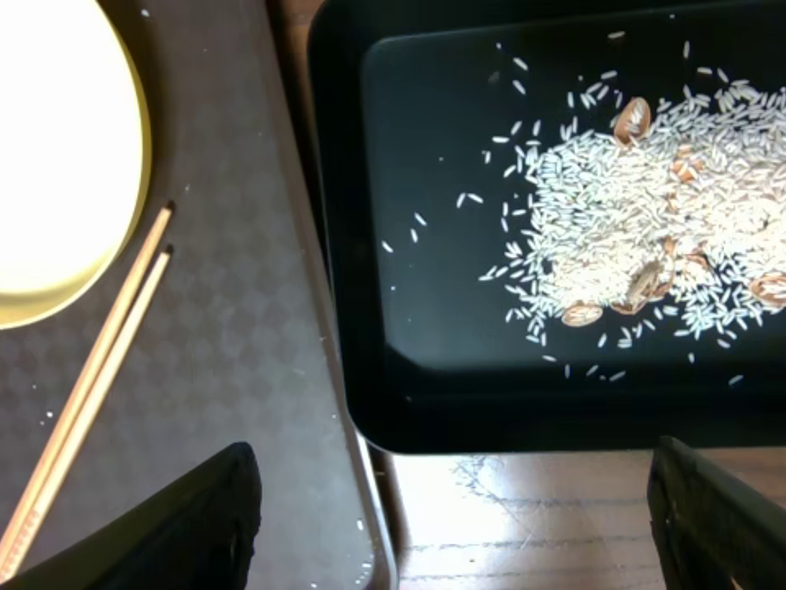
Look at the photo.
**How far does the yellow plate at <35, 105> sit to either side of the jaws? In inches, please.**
8 in left.

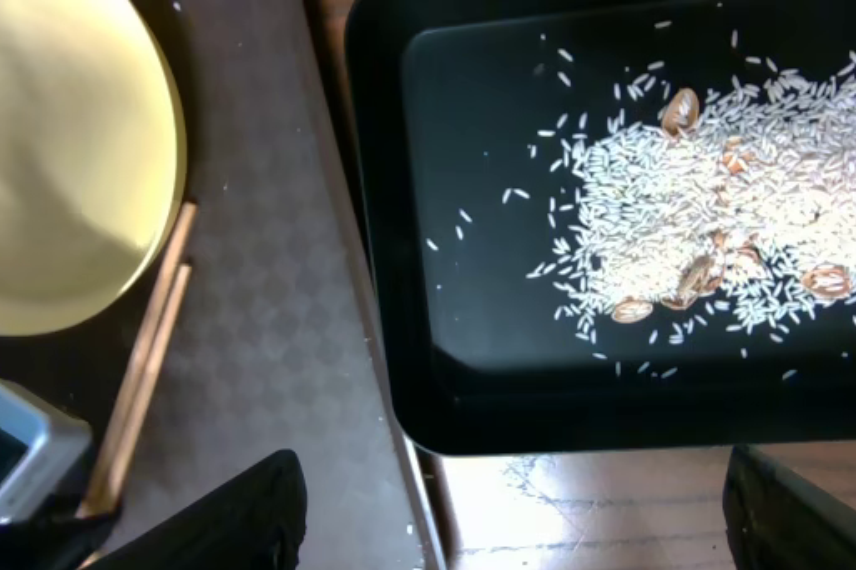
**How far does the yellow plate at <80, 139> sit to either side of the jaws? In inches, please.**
8 in left.

